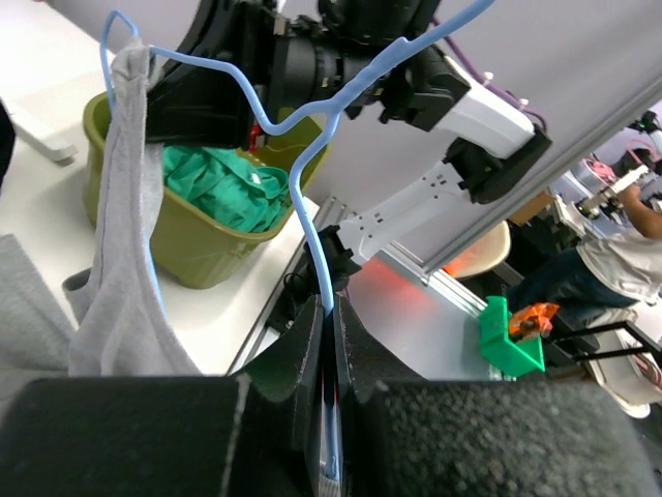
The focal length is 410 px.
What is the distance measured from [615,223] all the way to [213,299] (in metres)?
2.609

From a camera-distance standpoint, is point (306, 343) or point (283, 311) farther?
point (283, 311)

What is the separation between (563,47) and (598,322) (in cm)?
166.4

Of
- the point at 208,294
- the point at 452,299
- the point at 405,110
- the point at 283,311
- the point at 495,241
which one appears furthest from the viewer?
the point at 495,241

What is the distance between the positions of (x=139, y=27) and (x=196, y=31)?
72.2 centimetres

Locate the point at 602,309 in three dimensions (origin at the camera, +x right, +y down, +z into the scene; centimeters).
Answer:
(126.9, 25.5, 189.2)

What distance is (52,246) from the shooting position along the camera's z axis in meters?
0.523

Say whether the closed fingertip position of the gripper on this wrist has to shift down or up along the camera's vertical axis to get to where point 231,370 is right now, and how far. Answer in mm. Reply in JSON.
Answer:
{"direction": "down", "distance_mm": 145}

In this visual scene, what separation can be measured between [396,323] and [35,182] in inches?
25.82

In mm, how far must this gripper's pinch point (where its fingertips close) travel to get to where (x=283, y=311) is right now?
537

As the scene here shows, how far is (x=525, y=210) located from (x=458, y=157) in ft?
5.335

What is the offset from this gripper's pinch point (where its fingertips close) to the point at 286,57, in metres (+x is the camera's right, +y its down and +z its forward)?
(-0.029, -0.145, 0.112)

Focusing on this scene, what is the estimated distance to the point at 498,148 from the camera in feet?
1.617

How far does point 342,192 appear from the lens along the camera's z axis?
3.110 feet

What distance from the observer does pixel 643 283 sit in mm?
1738

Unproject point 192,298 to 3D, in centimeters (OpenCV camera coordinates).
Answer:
(-20.7, 6.5, 59.7)

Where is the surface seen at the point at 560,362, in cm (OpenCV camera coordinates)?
(101.0, 48.0, 179.0)

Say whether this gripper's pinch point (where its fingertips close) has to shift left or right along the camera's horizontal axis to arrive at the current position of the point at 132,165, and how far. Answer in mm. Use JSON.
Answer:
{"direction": "left", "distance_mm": 102}

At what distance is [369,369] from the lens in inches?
3.15

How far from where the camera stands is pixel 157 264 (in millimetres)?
592

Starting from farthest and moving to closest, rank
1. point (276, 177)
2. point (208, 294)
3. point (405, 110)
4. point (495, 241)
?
point (495, 241) → point (276, 177) → point (208, 294) → point (405, 110)

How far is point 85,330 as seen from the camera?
0.792ft

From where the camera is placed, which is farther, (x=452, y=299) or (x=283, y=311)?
(x=452, y=299)

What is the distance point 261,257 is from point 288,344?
0.640 m

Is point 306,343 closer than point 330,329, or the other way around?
point 306,343

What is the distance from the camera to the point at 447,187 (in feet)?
1.851

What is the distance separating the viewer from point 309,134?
77.5 cm
